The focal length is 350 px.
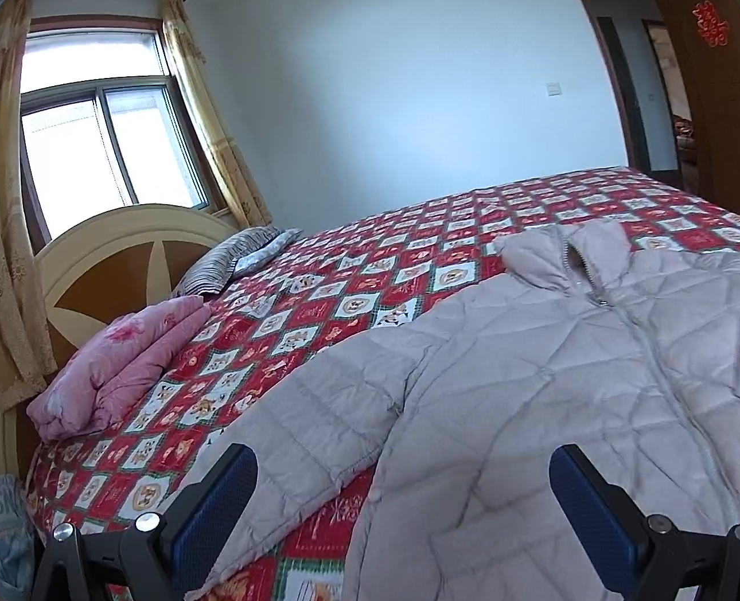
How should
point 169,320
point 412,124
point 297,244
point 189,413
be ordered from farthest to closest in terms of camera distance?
point 412,124
point 297,244
point 169,320
point 189,413

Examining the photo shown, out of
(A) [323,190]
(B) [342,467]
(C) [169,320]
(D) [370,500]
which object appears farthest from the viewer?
(A) [323,190]

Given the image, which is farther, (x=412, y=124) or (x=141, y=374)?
(x=412, y=124)

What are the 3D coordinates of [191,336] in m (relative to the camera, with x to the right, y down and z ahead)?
(-0.488, 0.085, 0.877)

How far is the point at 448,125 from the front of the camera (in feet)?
6.80

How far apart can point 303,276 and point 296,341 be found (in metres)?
0.33

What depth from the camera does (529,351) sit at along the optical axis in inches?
11.97

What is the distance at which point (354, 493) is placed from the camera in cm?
27.5

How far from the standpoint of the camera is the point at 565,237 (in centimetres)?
42.5

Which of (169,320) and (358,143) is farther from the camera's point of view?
(358,143)

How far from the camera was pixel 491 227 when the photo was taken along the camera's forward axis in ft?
2.69

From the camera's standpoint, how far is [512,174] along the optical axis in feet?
6.89

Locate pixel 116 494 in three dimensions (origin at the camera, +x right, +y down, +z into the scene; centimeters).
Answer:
(-37.9, 25.8, 35.5)

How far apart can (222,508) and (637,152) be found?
448.4 centimetres

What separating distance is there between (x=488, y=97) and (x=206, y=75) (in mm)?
1851

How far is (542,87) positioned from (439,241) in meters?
1.82

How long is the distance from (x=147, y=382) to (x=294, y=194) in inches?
81.78

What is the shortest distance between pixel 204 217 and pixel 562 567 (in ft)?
6.35

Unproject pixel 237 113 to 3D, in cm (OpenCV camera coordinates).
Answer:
(-100.1, -141.2, 224.1)

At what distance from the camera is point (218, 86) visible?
201.4 centimetres

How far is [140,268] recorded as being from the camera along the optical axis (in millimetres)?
1280

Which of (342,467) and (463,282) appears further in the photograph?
(463,282)

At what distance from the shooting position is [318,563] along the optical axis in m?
0.22
